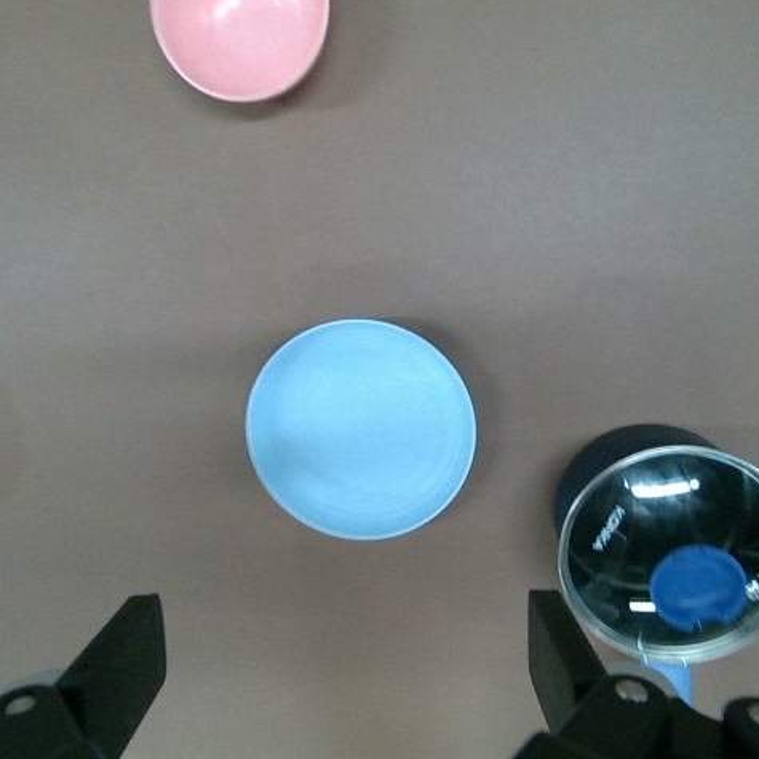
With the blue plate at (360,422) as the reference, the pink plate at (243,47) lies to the left in the picture.
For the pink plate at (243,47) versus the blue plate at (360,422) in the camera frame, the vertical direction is up.
